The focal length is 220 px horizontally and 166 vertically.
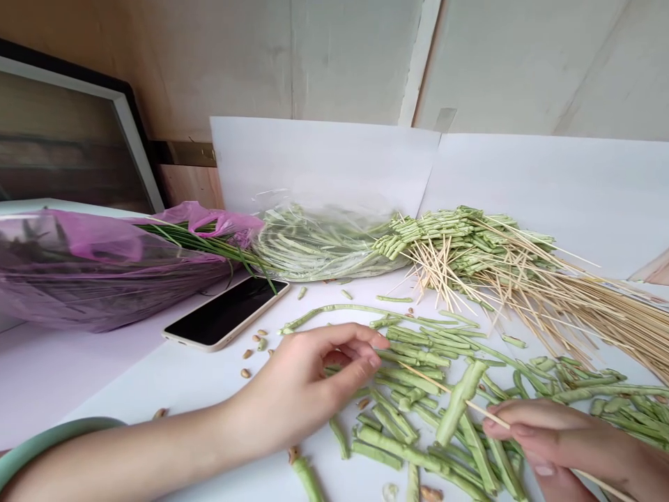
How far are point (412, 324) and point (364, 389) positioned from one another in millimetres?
124

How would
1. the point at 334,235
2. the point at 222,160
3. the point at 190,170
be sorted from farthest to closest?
1. the point at 190,170
2. the point at 222,160
3. the point at 334,235

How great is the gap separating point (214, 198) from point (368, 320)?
1.953 feet

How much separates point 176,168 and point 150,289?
20.55 inches

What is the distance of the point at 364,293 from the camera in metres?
0.369

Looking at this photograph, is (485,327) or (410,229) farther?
(410,229)

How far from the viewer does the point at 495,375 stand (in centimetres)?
22.7

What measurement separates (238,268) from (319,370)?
28.1cm

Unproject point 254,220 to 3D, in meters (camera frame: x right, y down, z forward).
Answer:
(-0.140, -0.072, 0.387)

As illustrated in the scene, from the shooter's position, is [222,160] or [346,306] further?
[222,160]

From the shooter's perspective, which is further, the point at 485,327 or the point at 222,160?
the point at 222,160

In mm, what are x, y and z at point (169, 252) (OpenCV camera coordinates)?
(-193, 2, 264)

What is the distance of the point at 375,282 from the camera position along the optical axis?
0.408 m

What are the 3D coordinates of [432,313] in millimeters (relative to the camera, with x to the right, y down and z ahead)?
(147, 125, 321)

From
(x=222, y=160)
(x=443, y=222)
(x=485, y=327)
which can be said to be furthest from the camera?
(x=222, y=160)

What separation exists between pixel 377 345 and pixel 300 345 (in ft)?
0.221

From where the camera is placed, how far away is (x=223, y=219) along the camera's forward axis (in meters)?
0.363

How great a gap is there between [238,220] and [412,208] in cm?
36.9

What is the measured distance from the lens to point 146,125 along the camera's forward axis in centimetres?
54.0

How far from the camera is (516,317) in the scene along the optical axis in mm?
326

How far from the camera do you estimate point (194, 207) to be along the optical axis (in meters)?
0.411

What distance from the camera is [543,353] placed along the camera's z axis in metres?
0.263

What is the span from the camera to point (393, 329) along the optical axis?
11.19 inches
